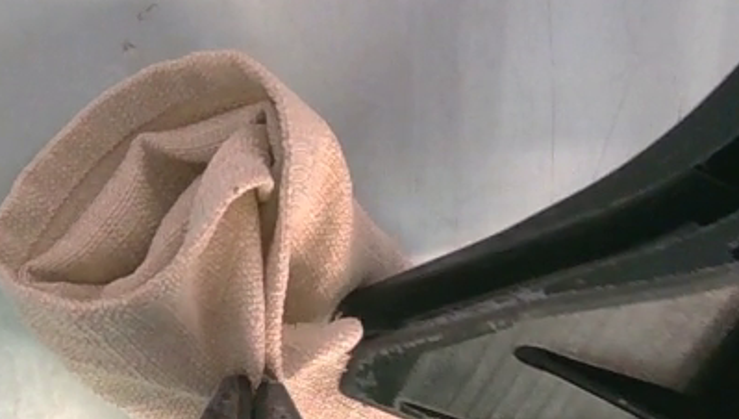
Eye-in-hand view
How far is pixel 156,50 from me, looking through this camera? Report lengths in mm. Answer in JSON. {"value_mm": 168}
How far does the camera sit from pixel 167,193? Report lengths in mm. Answer in JSON. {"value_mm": 148}
Pixel 626,297 and pixel 304,88: which of them is farther from the lens? Answer in JSON. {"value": "pixel 304,88"}
Looking at this photo, what's the depth of pixel 247,247? Report lengths in mm. Answer in JSON. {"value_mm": 136}
Tell me the distance from the camera to pixel 691,6. Report lengths in mm. Answer in JSON. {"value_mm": 382}
depth from camera for pixel 447,8
Report lengths in mm. Answer in JSON. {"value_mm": 245}
What is the distance between pixel 691,6 and pixel 304,88, measured point to point? Report lengths in mm. Answer in JSON. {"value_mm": 244}
Please estimate how far pixel 247,247 lies from pixel 156,50. Report lengths in mm. Answer in JSON. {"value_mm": 56}
